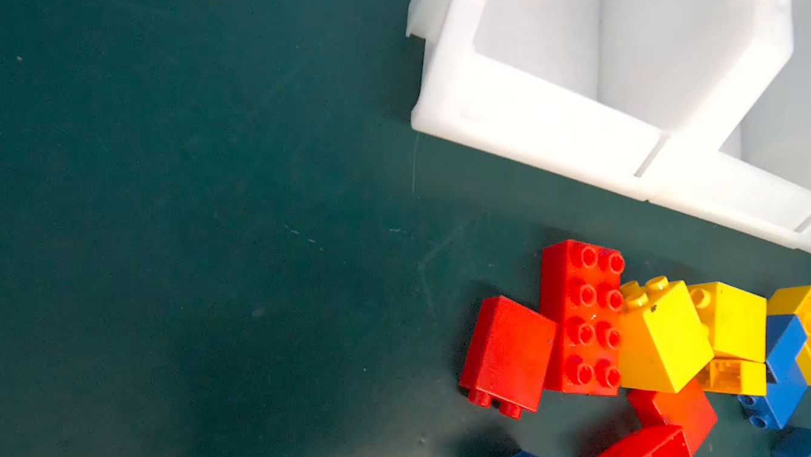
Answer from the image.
### Relative to the yellow brick at pixel [797, 300], is the yellow lego at pixel [664, 353] on the left or the right in the image?
left

### Estimate the width of the yellow lego at pixel [664, 353]: is it above 30 millimeters?
yes

